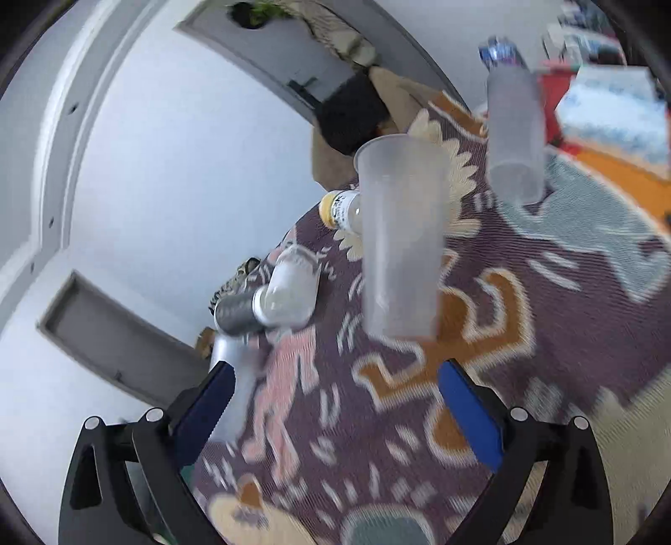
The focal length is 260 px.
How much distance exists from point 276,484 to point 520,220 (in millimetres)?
356

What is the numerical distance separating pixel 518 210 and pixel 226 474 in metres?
0.484

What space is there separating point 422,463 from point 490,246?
0.603 feet

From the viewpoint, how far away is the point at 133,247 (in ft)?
5.794

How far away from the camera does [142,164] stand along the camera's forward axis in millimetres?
1335

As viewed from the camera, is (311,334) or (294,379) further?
(311,334)

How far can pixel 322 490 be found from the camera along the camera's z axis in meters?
0.175

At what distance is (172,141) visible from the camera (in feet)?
4.211

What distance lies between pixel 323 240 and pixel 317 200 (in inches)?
54.20

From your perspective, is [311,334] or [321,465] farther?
[311,334]

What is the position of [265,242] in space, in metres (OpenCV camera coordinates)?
(-0.531, -0.342, 1.902)

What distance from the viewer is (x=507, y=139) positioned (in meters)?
0.164

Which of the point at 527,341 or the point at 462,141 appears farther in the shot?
the point at 462,141

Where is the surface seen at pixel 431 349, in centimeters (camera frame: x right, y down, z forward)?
(7.6, 4.9, 19.0)

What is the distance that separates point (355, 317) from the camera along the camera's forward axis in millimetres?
278

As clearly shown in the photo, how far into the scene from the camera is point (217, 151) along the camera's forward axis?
1403mm

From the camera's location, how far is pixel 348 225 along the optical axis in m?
0.316

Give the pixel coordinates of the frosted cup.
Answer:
(400, 235)
